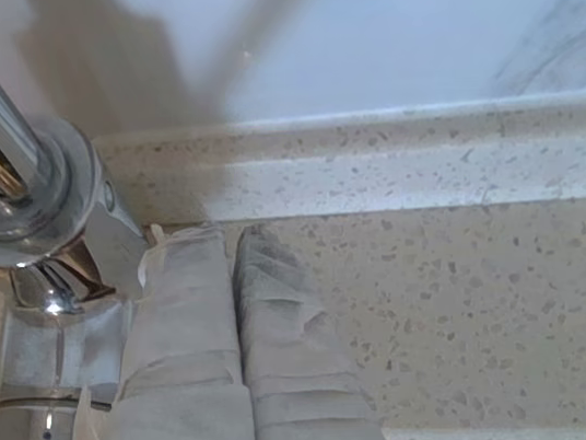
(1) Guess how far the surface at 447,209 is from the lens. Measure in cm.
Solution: 28.3 cm
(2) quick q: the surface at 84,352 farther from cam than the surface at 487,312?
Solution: nope
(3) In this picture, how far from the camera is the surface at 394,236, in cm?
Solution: 28.0 cm
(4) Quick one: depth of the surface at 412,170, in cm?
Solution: 26.5 cm
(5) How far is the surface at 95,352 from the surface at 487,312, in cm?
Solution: 14.4 cm
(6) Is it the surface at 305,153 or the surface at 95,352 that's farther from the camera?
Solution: the surface at 305,153
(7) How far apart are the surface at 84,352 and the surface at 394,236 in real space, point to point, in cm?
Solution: 13.5 cm
